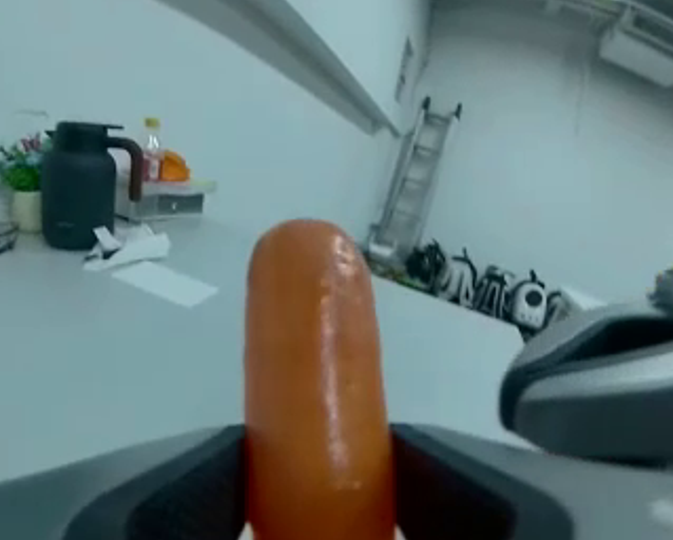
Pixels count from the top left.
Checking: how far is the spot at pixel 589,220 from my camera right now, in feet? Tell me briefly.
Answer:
Looks like 8.3 ft.
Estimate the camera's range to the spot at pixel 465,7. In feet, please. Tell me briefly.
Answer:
The camera is 8.7 ft from the spot at pixel 465,7.
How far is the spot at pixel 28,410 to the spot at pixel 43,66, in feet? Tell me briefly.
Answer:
They're about 2.2 ft apart.
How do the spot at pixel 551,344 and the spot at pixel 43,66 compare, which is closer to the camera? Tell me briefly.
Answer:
It's the spot at pixel 551,344.
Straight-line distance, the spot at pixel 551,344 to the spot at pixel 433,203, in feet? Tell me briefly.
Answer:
About 10.4 ft.
